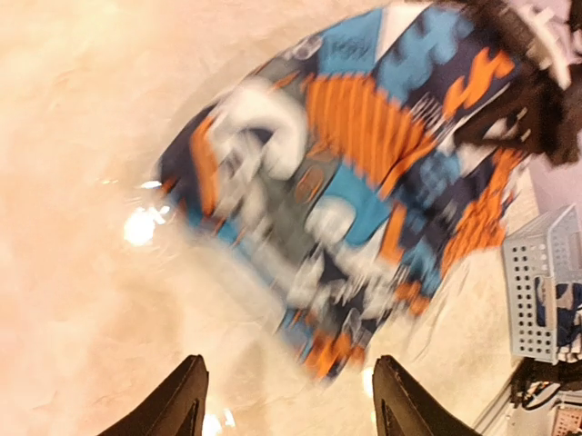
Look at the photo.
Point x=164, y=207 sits 0.20 m from the camera.
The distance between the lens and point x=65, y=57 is 0.17 m.
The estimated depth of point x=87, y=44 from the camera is 0.18 m.
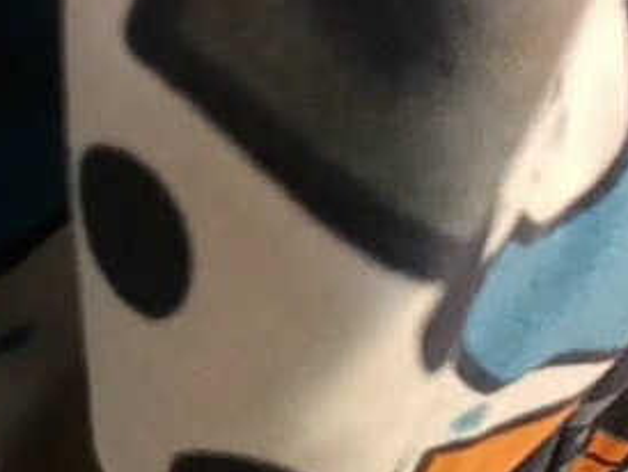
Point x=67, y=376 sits 0.08 m from the camera.
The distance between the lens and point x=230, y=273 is 0.05 m.
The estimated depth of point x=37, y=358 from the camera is 0.07 m.
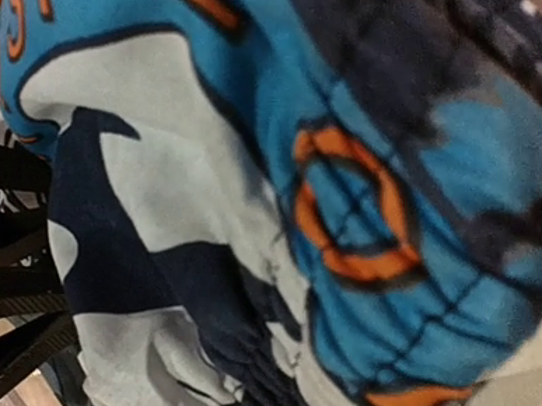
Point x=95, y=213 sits 0.09 m from the camera.
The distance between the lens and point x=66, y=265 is 0.10 m.
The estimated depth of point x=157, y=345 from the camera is 0.10 m.
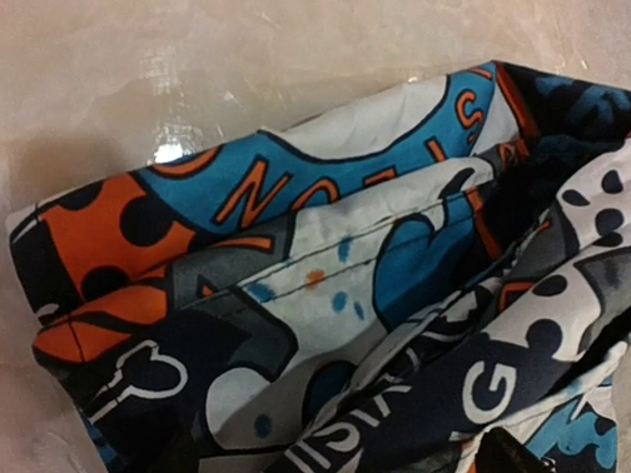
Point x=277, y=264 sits 0.11 m from the camera.
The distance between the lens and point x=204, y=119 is 0.12 m.
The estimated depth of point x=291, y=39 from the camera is 0.12 m.
